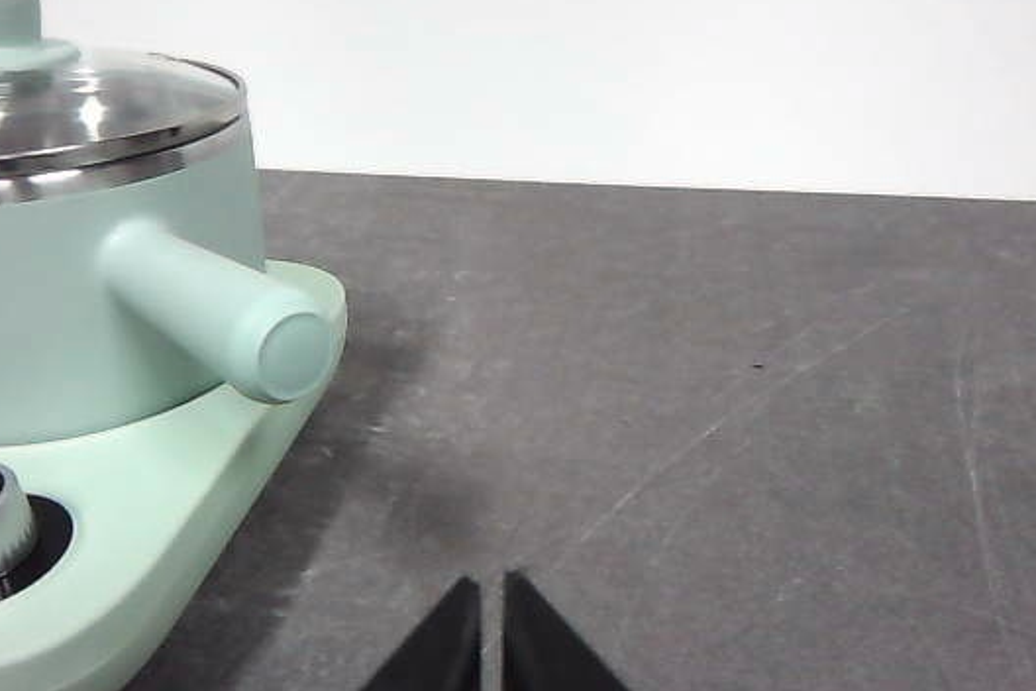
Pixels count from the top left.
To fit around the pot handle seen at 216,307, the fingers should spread 2.8 centimetres.
